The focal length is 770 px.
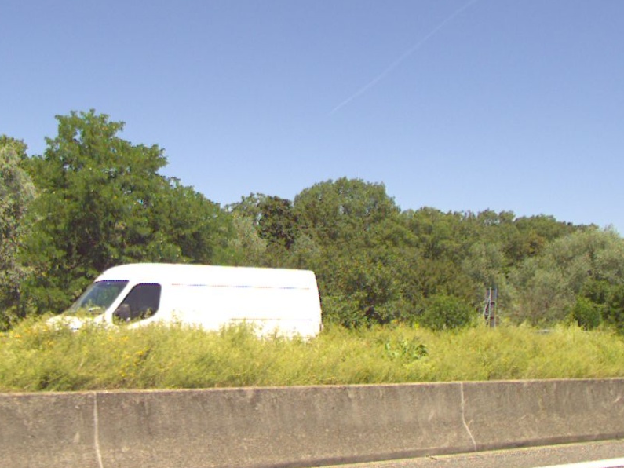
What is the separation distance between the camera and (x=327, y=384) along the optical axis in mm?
8802

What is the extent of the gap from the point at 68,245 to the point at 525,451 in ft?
92.8

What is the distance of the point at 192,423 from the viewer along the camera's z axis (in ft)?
24.8

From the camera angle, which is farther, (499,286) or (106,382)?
(499,286)

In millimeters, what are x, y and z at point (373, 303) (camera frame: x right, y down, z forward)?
(1308, 1516, 17857)

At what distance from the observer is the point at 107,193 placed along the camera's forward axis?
3249 centimetres

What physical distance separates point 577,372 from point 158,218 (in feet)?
83.3

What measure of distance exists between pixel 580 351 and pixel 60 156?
2707cm

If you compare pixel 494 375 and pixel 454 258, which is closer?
pixel 494 375

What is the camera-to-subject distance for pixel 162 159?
1478 inches

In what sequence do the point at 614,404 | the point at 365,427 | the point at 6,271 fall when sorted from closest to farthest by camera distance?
1. the point at 365,427
2. the point at 614,404
3. the point at 6,271

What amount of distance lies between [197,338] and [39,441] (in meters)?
2.80

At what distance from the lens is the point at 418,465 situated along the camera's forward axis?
323 inches

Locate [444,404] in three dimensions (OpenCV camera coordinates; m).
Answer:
(1.62, 2.07, 10.05)

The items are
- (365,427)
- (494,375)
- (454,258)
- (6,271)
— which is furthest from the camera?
(454,258)

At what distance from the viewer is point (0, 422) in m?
6.20

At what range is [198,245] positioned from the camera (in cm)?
3681

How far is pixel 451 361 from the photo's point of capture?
441 inches

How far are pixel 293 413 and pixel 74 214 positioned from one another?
28.0m

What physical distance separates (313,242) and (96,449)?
70.9 meters

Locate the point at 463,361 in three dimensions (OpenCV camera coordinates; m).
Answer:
(2.00, 1.69, 10.98)

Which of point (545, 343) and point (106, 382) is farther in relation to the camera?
point (545, 343)

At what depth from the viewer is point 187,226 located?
1373 inches
